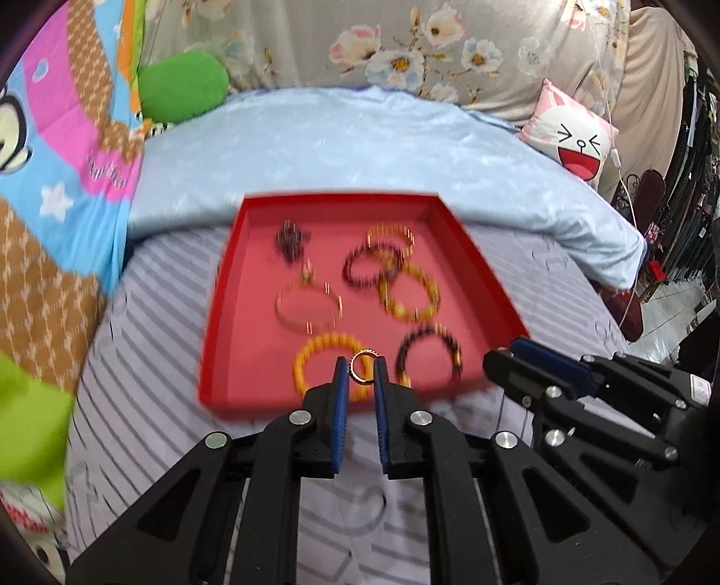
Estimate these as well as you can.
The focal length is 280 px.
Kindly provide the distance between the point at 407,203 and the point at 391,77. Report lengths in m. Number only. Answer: 0.83
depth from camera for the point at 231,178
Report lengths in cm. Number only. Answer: 33
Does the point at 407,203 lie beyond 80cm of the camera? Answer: no
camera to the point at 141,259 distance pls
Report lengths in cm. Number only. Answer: 27
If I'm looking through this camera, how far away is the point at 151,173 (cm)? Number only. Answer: 34
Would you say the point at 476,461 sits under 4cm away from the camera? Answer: no
